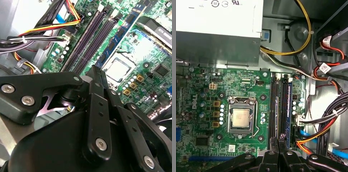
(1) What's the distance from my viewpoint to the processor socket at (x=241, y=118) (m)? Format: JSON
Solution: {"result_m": 0.256}
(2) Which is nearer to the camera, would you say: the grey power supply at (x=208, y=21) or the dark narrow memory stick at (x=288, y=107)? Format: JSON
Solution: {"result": "grey power supply"}
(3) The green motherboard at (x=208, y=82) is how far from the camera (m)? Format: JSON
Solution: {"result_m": 0.262}
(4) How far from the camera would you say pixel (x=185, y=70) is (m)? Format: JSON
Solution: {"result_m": 0.262}
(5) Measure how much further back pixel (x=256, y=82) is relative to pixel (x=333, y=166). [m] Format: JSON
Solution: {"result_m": 0.171}
